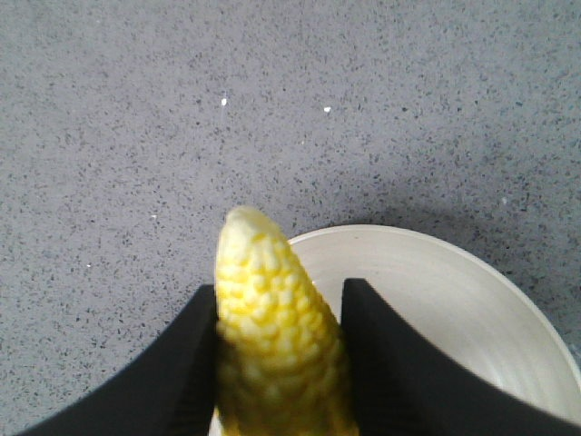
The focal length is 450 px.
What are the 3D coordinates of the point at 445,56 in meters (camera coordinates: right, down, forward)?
(0.104, -0.090, 0.288)

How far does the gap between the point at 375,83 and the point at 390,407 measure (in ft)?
0.808

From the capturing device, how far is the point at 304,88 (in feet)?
1.011

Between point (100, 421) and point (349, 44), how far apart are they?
0.291 m

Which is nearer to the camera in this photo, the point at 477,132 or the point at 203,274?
the point at 477,132

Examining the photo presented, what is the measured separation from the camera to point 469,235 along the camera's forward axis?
251 millimetres

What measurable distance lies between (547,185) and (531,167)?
1.3cm

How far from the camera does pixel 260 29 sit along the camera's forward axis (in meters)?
0.333

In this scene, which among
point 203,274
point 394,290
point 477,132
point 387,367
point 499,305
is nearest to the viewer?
point 387,367

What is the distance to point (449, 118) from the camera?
27.5cm

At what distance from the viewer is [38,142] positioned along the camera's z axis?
35.8 cm

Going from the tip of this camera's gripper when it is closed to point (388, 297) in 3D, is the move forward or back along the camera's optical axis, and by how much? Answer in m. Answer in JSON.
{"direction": "forward", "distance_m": 0.123}

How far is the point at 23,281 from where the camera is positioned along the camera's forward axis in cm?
32.5

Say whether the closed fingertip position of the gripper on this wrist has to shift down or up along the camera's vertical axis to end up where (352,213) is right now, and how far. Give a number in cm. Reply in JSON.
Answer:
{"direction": "up", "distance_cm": 2.1}

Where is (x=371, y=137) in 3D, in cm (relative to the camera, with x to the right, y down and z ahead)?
(5.7, -3.9, 28.4)

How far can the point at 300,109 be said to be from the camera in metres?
0.304

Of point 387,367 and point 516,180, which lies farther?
point 516,180

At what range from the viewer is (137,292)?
0.297m

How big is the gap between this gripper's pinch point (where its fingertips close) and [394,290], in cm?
13.8

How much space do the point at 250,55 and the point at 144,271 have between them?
16.9cm

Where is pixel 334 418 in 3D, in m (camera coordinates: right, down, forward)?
(0.012, 0.050, 0.104)

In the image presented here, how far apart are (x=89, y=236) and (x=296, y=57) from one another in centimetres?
19.3

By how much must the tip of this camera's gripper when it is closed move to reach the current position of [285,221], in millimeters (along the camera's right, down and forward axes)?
(3, -16, 162)

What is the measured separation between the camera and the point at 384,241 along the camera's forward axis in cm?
23.7

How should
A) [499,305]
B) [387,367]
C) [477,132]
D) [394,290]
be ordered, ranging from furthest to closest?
[477,132] → [394,290] → [499,305] → [387,367]

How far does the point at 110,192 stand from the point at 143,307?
3.50 inches

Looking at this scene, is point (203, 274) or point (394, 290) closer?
point (394, 290)
